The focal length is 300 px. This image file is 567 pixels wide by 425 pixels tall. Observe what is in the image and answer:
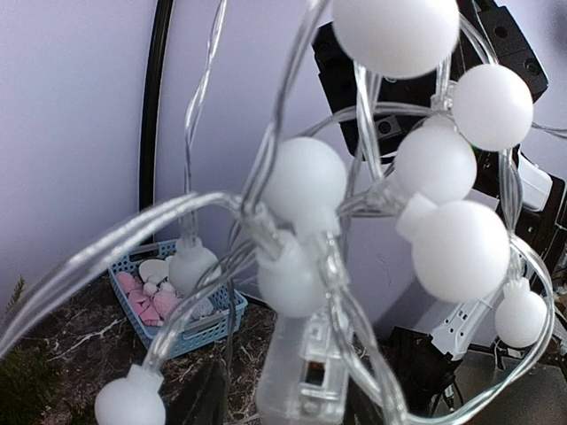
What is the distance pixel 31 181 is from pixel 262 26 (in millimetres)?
575

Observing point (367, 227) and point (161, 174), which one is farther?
point (161, 174)

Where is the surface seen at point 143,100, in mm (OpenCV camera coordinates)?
(-343, -292, 697)

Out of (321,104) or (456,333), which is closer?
(456,333)

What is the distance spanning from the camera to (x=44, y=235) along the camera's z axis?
514 mm

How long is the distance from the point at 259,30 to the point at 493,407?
3.086 ft

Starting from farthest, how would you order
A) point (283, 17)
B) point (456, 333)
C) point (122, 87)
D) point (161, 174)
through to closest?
point (161, 174)
point (122, 87)
point (283, 17)
point (456, 333)

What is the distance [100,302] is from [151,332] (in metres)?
0.159

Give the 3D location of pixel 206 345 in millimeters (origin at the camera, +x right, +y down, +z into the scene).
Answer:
(-134, 256, 541)

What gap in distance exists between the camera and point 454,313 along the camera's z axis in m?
0.405

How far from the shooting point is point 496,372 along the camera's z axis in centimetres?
51.4

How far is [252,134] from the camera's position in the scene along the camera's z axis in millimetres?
657

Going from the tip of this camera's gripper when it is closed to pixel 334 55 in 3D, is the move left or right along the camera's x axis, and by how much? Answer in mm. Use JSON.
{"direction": "right", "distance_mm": 26}

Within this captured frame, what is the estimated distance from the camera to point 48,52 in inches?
15.79

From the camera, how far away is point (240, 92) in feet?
2.089

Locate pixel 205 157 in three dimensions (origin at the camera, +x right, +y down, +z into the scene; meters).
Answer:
(-0.170, -0.136, 0.716)

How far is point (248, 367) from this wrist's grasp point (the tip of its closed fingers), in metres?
0.480

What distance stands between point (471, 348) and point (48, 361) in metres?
0.924

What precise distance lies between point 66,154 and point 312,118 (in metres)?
0.523

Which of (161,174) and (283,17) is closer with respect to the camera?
(283,17)

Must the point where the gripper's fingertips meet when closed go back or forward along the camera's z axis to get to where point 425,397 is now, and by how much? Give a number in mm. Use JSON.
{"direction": "forward", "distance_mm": 320}

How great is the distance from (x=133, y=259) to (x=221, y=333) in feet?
0.944

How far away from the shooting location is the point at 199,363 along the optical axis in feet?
1.632

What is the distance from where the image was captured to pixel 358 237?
0.641 m

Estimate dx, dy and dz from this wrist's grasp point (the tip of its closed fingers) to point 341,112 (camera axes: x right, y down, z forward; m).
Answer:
(0.030, -0.105, 0.051)

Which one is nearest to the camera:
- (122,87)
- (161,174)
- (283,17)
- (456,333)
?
(456,333)

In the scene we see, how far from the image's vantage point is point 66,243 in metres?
0.579
